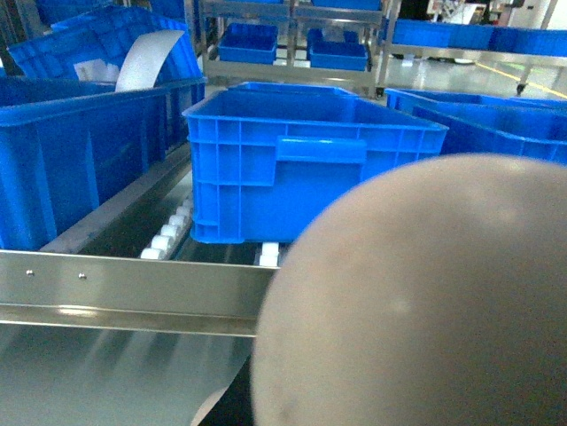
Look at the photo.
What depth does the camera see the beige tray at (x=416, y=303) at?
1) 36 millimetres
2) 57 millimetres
2) 57 millimetres
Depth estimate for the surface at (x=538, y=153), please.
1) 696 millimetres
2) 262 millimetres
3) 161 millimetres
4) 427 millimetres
4) 427 millimetres
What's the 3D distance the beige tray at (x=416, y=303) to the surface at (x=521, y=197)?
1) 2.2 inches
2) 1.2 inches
2) 1.2 inches
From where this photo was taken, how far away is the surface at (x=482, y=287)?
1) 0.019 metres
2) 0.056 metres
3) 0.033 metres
2) 0.056 metres
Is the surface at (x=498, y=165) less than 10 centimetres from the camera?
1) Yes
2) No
1) Yes
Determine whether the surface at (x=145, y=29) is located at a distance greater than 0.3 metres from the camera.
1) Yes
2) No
1) Yes
